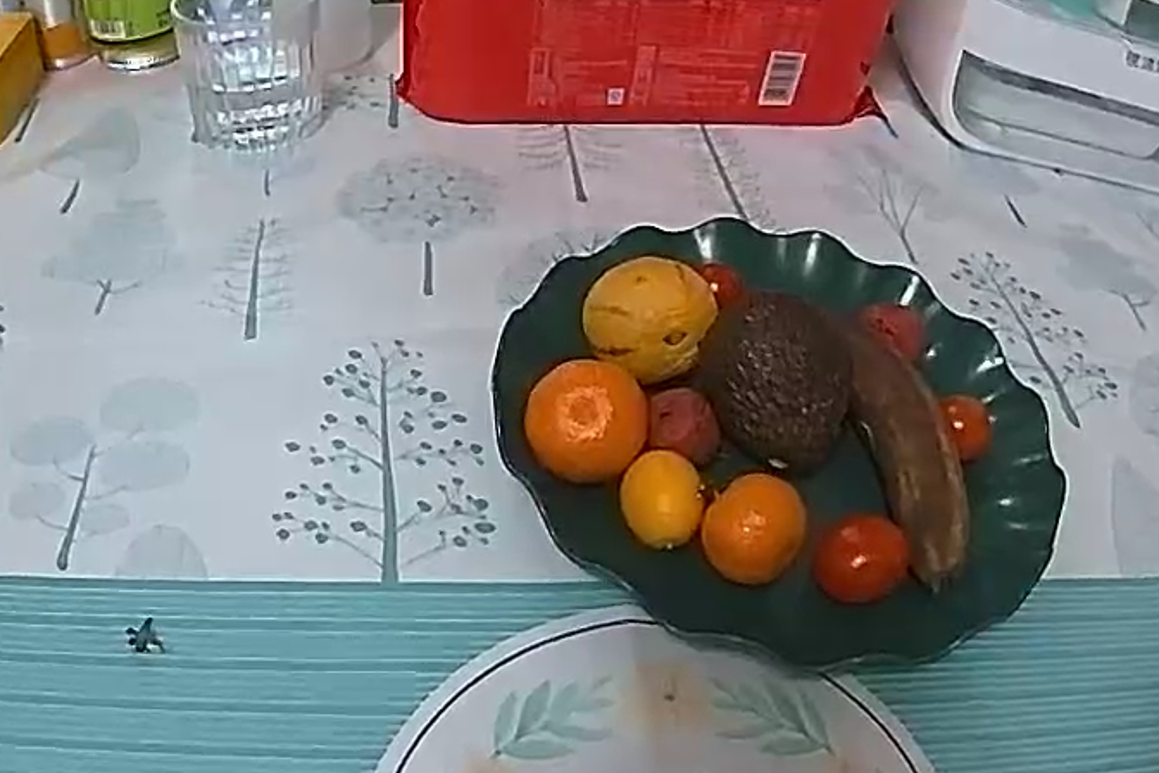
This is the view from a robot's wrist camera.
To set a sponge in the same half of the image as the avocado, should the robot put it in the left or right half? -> right
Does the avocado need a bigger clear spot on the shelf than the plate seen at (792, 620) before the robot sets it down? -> no
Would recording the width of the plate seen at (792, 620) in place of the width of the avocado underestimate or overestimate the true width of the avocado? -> overestimate
